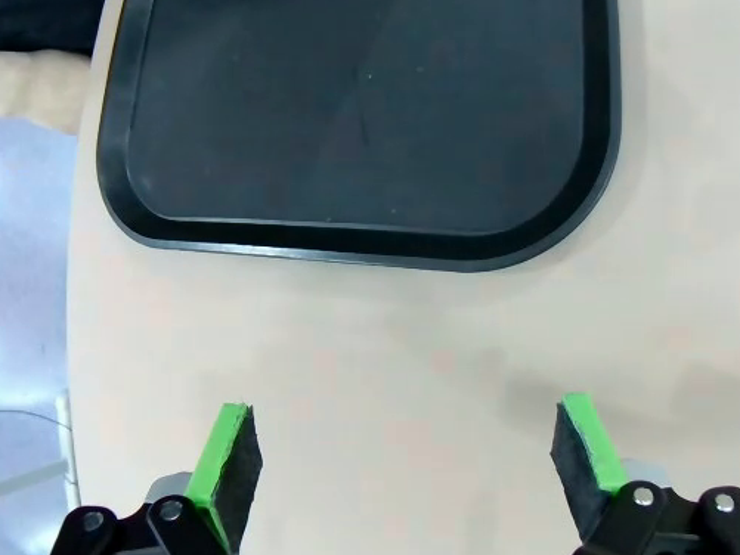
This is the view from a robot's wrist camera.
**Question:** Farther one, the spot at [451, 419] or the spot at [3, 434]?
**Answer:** spot at [3, 434]

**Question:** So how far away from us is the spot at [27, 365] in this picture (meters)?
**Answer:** 1.59

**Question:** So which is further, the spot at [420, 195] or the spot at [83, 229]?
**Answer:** spot at [83, 229]

